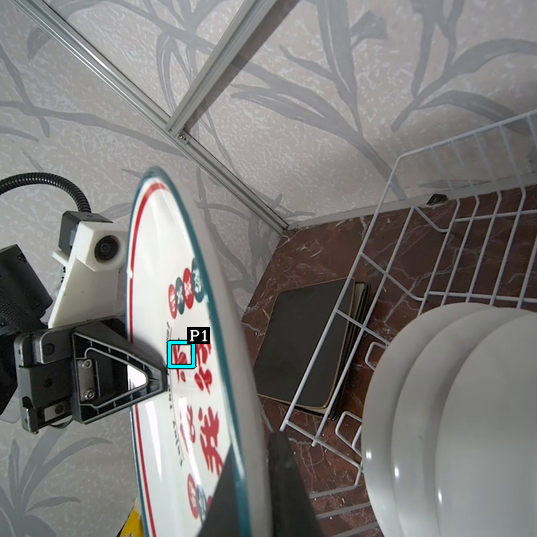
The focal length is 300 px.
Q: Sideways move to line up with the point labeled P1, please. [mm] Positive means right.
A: -38
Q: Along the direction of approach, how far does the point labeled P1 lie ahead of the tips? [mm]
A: 63
